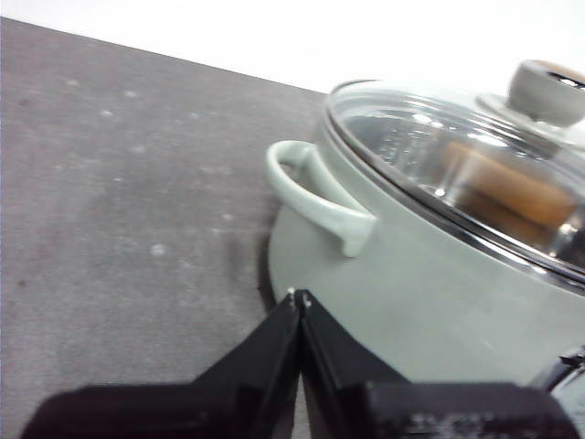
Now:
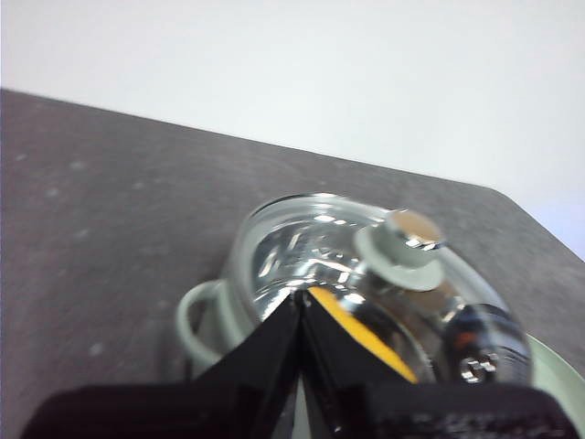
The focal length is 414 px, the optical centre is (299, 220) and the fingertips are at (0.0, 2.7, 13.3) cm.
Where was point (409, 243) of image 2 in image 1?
[564, 81]
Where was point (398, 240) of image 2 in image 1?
[549, 79]
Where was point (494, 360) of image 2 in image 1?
out of view
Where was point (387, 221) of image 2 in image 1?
[526, 66]
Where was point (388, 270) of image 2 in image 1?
[532, 123]
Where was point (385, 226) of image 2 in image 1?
[526, 67]
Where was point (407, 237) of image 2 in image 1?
[559, 75]
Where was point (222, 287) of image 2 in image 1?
[313, 150]
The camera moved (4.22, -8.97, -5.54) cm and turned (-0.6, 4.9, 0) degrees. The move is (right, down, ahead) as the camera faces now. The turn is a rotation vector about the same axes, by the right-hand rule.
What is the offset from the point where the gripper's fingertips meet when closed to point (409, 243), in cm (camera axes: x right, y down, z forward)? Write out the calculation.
Match in image 1: (564, 81)
Lens distortion: small
Without the rotation = (564, 81) rotated by (0.6, -4.9, 0) degrees = (517, 83)
Shift in y = 83 - 243 = -160 px
Pixels from centre = 83 - 220 = -137 px
Depth = (focal length × move down - pixels from centre × move ahead) / shift = (414 × (-8.97) - (-137) × (-5.54)) / (-160) = (-3713.58 - 758.98) / (-160) = -4472.56 / (-160) = 28.0 cm
Right of the camera = (x - centre x) × depth / focal length = (409 - 299) × 28.0 / 414 = 7.4 cm
Down from the camera = (y - centre y) × depth / focal length = (243 - 220) × 28.0 / 414 = 1.6 cm
Offset = (right, down, depth) - fingertips = (7.4, 1.6, 28.0) - (0.0, 2.7, 13.3) = (7.4, -1.1, 14.7) cm
Between the fingers? no
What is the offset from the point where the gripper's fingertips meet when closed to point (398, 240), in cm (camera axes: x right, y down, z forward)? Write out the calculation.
Match in image 1: (549, 79)
Lens distortion: small
Without the rotation = (549, 79) rotated by (0.6, -4.9, 0) degrees = (504, 81)
Shift in y = 81 - 240 = -159 px
Pixels from centre = 81 - 220 = -139 px
Depth = (focal length × move down - pixels from centre × move ahead) / shift = (414 × (-8.97) - (-139) × (-5.54)) / (-159) = (-3713.58 - 770.06) / (-159) = -4483.64 / (-159) = 28.2 cm
Right of the camera = (x - centre x) × depth / focal length = (398 - 299) × 28.2 / 414 = 6.7 cm
Down from the camera = (y - centre y) × depth / focal length = (240 - 220) × 28.2 / 414 = 1.4 cm
Offset = (right, down, depth) - fingertips = (6.7, 1.4, 28.2) - (0.0, 2.7, 13.3) = (6.7, -1.3, 14.9) cm
Between the fingers? no
